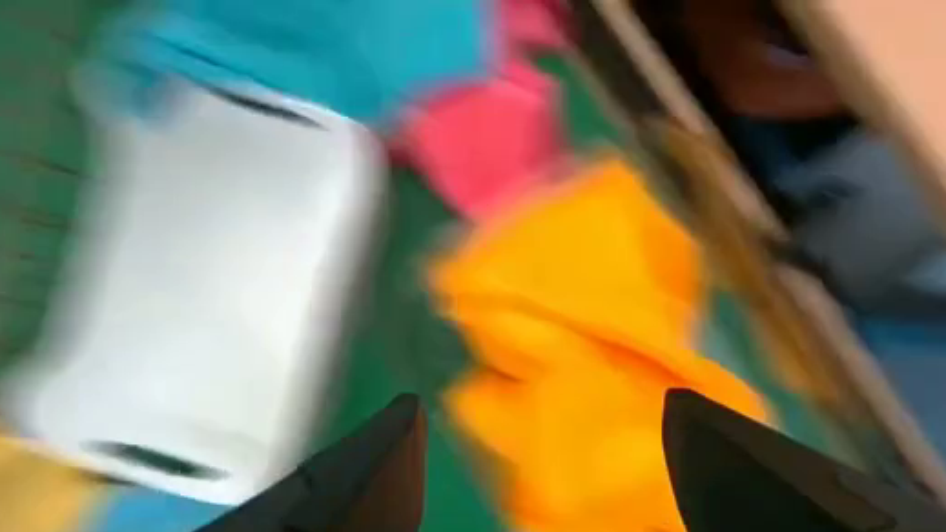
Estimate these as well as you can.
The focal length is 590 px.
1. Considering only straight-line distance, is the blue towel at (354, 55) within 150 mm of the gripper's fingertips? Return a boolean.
False
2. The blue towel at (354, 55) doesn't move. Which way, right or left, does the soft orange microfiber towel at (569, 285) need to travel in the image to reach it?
Left.
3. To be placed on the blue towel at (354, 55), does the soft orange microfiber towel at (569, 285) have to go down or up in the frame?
Up.
